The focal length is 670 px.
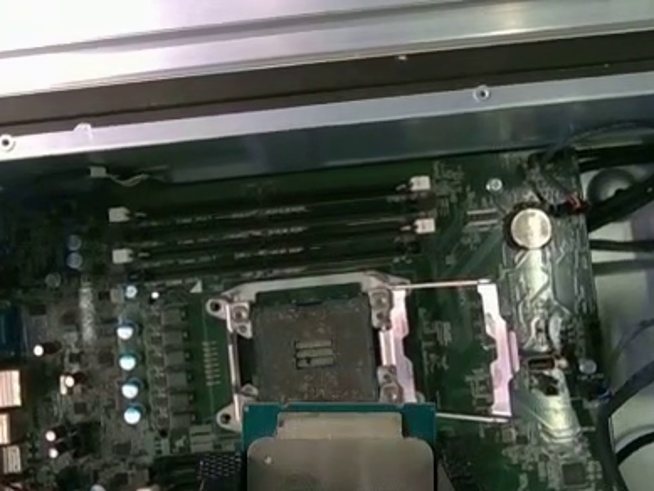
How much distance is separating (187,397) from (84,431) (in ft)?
0.182

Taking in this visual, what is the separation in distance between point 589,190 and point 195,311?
0.216m

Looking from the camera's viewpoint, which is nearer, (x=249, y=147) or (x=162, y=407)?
(x=249, y=147)

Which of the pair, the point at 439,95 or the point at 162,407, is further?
the point at 162,407

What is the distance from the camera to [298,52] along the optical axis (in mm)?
360

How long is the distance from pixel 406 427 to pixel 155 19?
28.2 cm

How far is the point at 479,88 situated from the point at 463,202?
0.504 feet

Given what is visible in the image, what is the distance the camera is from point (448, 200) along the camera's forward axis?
1.115 feet

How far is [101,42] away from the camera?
1.174 ft

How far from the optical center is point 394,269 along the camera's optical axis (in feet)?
1.108

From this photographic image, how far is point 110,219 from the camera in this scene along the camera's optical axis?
0.319 meters

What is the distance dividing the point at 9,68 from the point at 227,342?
0.194 m

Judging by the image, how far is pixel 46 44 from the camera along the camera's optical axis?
357mm

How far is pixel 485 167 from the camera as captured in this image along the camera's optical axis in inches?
13.44

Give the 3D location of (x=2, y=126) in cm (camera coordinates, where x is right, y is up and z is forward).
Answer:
(-9.3, 3.4, 18.7)

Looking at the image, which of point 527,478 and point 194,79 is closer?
point 194,79

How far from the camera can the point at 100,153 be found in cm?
19.4

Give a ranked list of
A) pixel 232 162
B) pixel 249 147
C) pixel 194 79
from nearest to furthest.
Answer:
1. pixel 194 79
2. pixel 249 147
3. pixel 232 162

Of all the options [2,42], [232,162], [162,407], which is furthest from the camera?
[2,42]

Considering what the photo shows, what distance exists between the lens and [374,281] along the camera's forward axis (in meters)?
0.335

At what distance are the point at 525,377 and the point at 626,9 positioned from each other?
0.206 meters

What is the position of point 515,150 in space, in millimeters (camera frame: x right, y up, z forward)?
(96, 49, 342)

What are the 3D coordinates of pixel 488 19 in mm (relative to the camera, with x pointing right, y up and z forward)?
(88, 124, 363)
